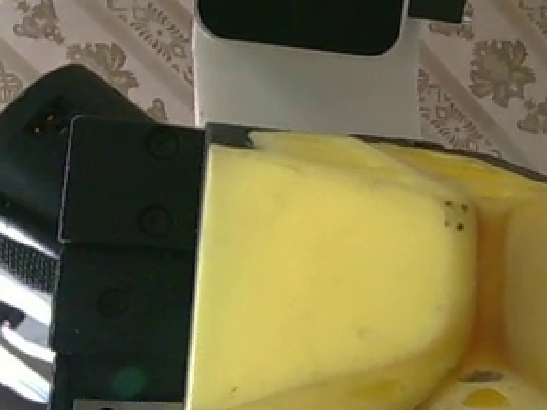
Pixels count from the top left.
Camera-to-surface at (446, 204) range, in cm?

6.8cm

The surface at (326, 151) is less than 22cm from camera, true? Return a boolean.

True

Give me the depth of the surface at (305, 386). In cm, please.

7.4cm

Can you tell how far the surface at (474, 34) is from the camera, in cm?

70.8cm

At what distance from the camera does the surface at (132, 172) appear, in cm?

14.3cm

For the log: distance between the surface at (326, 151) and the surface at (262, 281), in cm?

2.0cm

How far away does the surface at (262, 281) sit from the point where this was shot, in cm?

7.9cm

